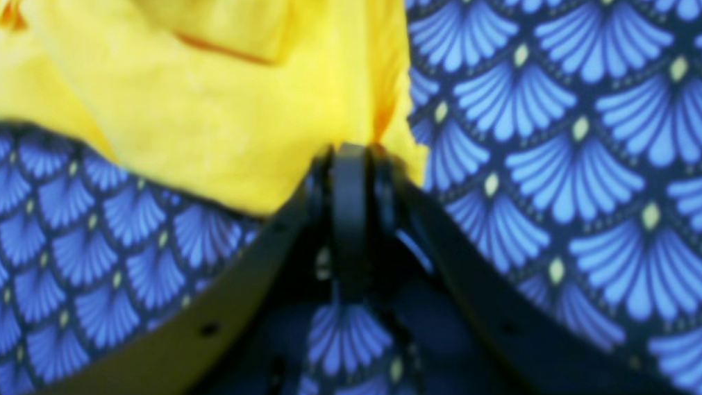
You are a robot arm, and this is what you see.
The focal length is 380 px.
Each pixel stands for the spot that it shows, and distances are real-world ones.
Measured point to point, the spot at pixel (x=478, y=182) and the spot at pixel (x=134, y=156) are 115 mm apart.
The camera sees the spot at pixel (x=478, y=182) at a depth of 108 mm.
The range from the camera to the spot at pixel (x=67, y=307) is 153 mm.
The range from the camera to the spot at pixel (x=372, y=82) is 116 mm.
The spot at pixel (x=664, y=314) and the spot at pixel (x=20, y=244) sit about 232 mm from each other.
